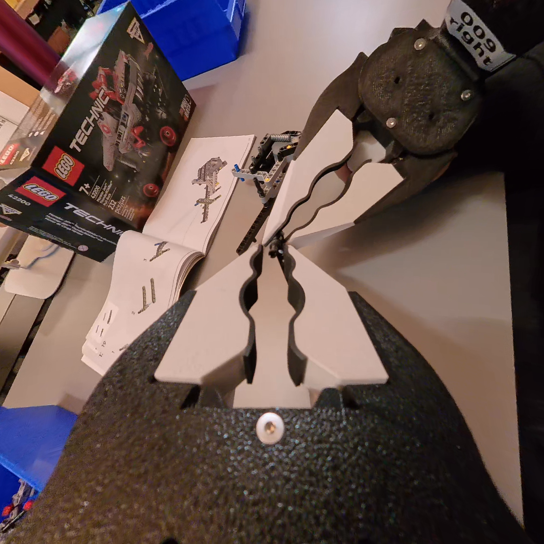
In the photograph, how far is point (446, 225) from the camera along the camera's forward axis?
0.216m

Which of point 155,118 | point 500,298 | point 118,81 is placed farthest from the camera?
point 155,118

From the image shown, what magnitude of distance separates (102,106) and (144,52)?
0.115 metres

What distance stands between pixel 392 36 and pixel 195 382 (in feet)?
0.678

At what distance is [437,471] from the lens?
44mm

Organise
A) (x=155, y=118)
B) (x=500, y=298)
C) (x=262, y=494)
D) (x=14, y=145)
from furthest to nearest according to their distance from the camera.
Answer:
(x=155, y=118)
(x=14, y=145)
(x=500, y=298)
(x=262, y=494)

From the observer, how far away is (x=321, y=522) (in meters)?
0.038

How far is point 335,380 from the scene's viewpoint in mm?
64

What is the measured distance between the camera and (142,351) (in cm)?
7.1

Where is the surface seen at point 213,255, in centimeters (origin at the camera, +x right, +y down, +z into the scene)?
(-7.5, -2.1, 29.6)

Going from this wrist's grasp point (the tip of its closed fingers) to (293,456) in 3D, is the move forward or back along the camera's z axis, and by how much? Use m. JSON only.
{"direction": "back", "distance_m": 0.107}

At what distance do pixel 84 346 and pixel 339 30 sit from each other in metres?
0.606

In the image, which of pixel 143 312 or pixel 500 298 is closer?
pixel 500 298

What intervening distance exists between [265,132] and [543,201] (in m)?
0.319

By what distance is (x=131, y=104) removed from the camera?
313 mm

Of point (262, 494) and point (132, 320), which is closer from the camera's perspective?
point (262, 494)

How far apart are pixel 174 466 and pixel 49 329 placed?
45.5 centimetres

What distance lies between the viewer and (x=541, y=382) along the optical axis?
0.545ft

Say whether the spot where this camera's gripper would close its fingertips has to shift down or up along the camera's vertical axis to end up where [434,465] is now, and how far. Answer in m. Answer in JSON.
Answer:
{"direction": "down", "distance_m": 0.052}

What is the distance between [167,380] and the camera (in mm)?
63

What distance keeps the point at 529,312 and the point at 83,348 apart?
0.491 meters

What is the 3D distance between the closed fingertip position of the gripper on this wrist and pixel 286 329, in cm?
11.2

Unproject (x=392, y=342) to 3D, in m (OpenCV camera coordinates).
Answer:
(0.039, 0.023, 0.074)

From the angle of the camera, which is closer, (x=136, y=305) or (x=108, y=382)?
(x=108, y=382)

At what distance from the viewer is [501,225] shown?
201 millimetres

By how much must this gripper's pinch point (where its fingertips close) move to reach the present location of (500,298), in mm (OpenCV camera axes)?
(186, 36, 33)

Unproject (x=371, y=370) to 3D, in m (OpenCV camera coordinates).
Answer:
(0.029, 0.029, 0.066)
